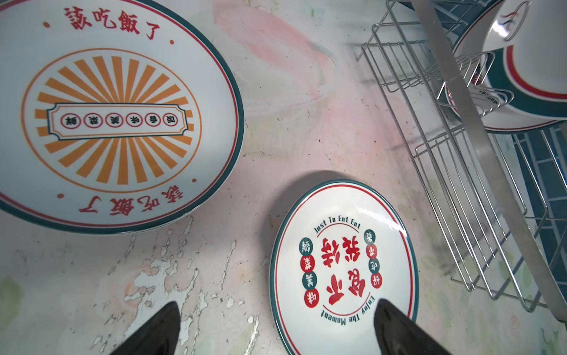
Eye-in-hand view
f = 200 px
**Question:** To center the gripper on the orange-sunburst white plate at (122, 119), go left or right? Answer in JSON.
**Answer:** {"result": "left"}

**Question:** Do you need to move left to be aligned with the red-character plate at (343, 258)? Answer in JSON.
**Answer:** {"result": false}

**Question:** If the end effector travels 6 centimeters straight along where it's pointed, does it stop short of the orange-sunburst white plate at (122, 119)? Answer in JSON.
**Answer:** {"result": true}

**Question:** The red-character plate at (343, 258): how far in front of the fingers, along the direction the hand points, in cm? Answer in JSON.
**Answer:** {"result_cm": 11.6}

